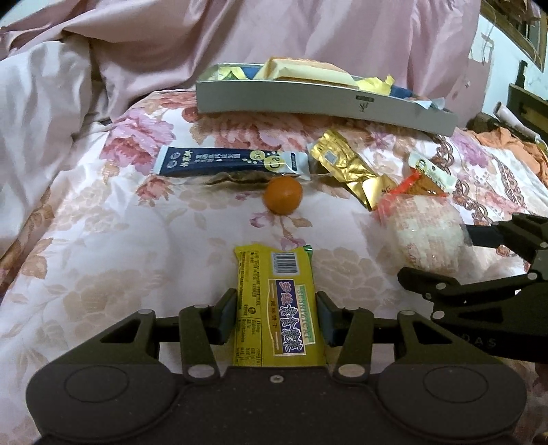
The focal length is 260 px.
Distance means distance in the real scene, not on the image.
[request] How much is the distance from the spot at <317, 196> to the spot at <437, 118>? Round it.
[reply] Roughly 8 inches.
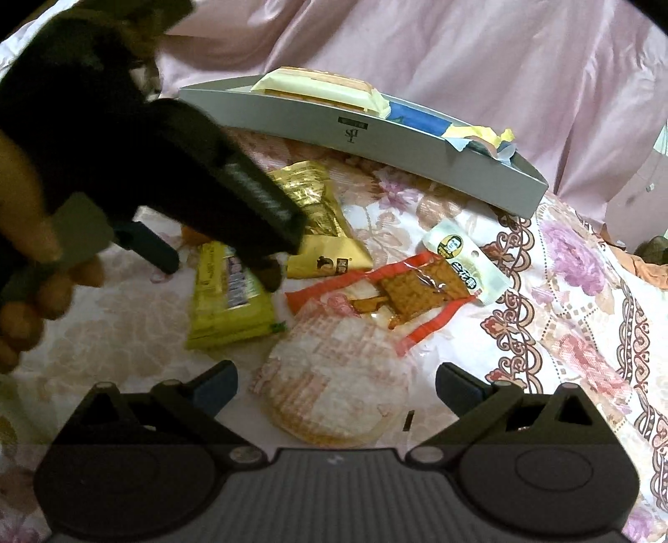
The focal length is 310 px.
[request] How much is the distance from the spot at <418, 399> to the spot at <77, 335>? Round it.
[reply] Roughly 8 inches.
